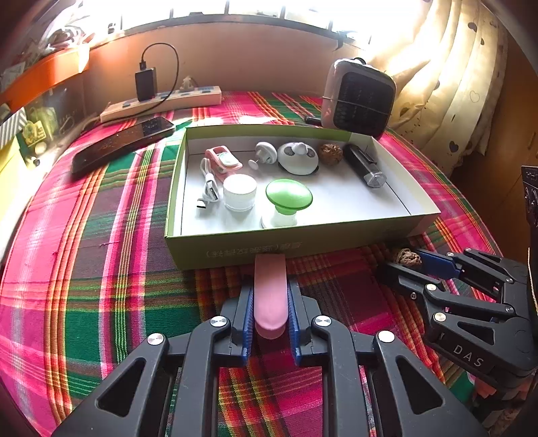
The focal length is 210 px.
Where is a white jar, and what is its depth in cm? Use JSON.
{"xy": [239, 192], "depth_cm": 15.3}
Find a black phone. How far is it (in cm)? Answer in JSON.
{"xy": [121, 143], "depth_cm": 20.7}
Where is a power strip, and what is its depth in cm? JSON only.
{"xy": [164, 106], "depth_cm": 30.5}
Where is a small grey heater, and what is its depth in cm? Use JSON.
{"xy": [358, 97], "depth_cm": 24.5}
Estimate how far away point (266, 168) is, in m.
0.209
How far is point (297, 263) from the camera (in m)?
0.145
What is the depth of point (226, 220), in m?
0.158
